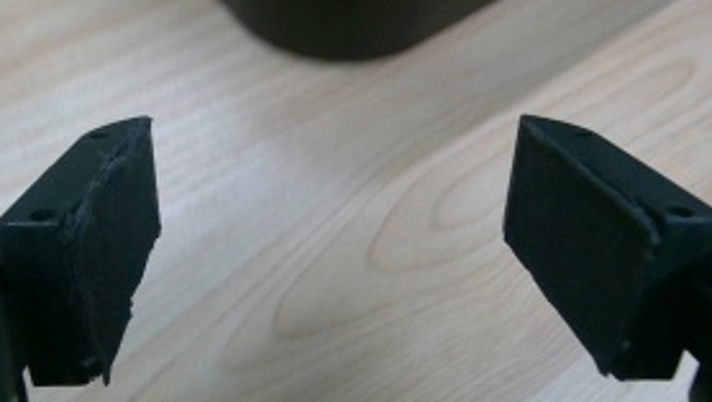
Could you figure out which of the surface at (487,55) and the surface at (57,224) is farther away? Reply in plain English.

The surface at (487,55), it's more distant.

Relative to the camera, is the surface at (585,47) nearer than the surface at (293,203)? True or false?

false

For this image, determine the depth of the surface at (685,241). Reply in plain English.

The camera is 3 inches from the surface at (685,241).

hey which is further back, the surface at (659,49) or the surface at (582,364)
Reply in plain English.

I'd go with the surface at (659,49).

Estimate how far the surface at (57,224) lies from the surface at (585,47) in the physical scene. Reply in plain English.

Close to 7 inches.

